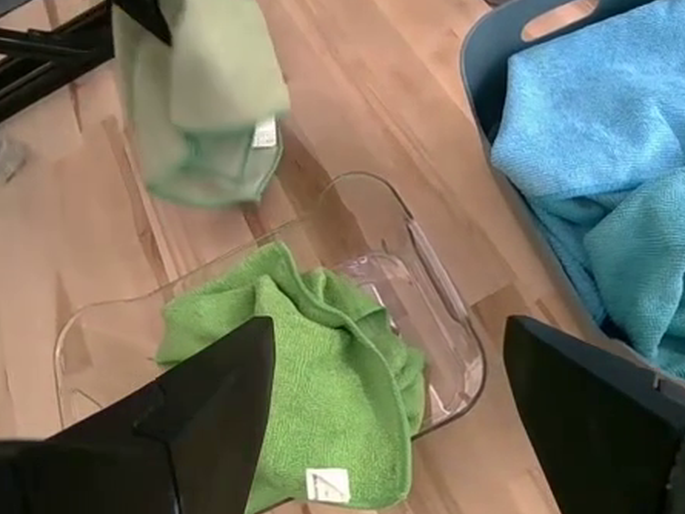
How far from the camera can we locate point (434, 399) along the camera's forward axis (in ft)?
1.22

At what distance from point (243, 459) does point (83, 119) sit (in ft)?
1.95

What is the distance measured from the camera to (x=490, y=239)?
407mm

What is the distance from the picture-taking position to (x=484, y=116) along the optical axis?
370 millimetres

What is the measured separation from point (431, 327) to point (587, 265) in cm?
12.7

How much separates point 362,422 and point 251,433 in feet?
0.70

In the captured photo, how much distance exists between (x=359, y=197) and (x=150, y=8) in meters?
0.22

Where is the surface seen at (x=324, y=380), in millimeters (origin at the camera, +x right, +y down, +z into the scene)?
(-11, 74, 301)

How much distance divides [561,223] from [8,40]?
58.8 centimetres

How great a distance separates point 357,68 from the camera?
1.659ft

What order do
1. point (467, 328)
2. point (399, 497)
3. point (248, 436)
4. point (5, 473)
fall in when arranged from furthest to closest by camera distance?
point (467, 328) → point (399, 497) → point (248, 436) → point (5, 473)

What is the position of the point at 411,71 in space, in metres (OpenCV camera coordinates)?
(0.069, -0.183, 0.488)

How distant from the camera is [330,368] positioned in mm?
308

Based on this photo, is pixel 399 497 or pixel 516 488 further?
pixel 516 488

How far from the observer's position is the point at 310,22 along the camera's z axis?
1.789 ft

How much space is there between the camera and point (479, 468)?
1.139 feet

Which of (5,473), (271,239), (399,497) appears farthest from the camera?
(271,239)

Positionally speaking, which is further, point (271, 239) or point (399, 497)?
point (271, 239)

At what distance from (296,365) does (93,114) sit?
0.44 meters

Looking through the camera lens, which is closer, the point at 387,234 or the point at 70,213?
the point at 387,234

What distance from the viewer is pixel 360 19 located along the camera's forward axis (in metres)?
0.53

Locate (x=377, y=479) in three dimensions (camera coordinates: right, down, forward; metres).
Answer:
(0.020, 0.122, 0.275)

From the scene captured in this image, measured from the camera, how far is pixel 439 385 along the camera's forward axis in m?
0.37
